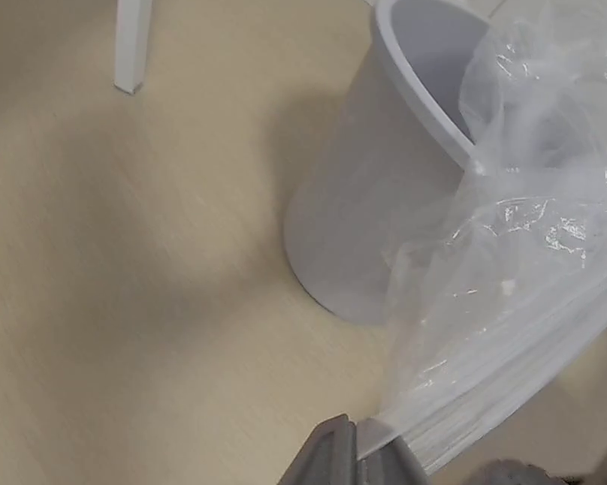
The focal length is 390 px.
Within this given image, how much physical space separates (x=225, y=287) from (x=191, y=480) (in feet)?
0.55

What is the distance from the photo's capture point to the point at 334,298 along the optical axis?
0.35 metres

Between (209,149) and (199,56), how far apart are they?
161mm

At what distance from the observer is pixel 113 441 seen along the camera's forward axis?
26.6 centimetres

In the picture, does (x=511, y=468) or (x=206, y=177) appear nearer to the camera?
(x=511, y=468)

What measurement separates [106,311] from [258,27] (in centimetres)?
47.2

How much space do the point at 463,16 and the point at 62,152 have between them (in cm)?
39.6

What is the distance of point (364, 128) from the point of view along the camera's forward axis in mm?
232

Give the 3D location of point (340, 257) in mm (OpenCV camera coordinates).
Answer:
(29, 12, 310)

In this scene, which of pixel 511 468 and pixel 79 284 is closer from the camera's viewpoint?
pixel 511 468

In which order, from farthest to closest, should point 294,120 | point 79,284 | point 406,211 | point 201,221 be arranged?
1. point 294,120
2. point 201,221
3. point 79,284
4. point 406,211

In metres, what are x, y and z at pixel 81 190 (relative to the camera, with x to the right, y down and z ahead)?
(-0.211, -0.047, 0.345)

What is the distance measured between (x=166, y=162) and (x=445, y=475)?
1.409ft

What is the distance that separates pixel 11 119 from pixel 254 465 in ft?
1.33

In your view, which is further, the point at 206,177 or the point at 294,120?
the point at 294,120

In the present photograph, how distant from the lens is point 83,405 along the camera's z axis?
0.885 feet

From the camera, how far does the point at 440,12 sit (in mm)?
276

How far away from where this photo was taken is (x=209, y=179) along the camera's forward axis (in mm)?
402

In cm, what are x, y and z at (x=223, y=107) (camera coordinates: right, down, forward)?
(-9.9, -16.2, 45.4)

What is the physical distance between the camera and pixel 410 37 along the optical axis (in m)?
0.29

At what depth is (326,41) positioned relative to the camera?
608 millimetres

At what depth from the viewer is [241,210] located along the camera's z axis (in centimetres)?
40.0

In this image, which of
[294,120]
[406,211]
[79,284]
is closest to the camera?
[406,211]
